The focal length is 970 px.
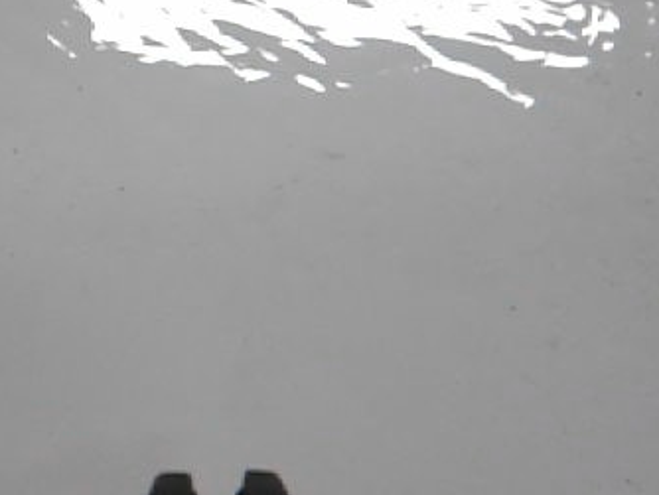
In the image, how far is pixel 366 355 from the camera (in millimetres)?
184

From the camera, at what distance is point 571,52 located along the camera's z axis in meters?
0.209

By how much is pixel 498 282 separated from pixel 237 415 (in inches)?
2.26

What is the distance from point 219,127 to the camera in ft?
0.608

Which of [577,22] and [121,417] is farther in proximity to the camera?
[577,22]

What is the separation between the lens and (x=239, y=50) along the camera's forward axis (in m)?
0.190

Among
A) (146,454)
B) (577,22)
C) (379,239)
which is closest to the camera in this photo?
(146,454)

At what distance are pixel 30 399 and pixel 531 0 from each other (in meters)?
0.129

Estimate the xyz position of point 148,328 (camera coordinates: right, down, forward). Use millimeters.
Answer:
(-33, 15, 174)

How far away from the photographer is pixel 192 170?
0.182 meters

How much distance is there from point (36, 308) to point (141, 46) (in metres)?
0.054

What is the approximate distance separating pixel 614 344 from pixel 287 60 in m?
0.085

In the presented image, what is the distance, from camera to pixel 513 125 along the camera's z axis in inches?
7.95

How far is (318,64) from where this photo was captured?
19.4cm

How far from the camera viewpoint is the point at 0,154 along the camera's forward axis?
0.173 meters

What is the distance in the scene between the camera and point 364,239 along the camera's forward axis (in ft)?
0.618

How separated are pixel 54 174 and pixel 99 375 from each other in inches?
1.50

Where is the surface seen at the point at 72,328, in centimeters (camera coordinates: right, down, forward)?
(-4.6, 1.4, 17.0)

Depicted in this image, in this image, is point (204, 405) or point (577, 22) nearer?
point (204, 405)

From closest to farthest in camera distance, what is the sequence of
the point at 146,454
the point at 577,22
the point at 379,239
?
1. the point at 146,454
2. the point at 379,239
3. the point at 577,22

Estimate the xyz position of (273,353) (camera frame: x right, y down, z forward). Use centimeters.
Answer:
(-1.0, 2.0, 17.9)
